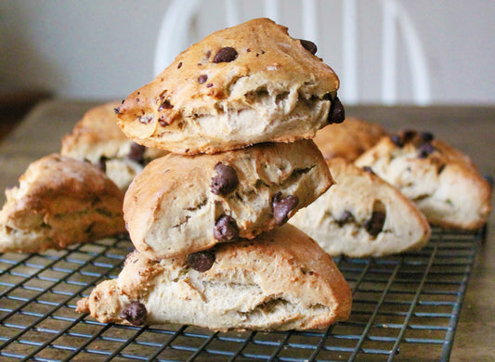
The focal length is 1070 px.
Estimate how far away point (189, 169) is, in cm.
38.0
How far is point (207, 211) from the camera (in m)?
0.38
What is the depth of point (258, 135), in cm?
37.1
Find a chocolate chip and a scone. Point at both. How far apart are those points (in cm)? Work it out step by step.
Chocolate chip: pixel (282, 207), depth ≈ 37.9 cm
Scone: pixel (229, 288), depth ≈ 39.1 cm
Difference across the image ≈ 3.5 cm
Depth difference = 39.1 − 37.9 = 1.2 cm
Total distance = √(difference across the image² + depth difference²) = √(3.5² + 1.2²) = 3.7 cm
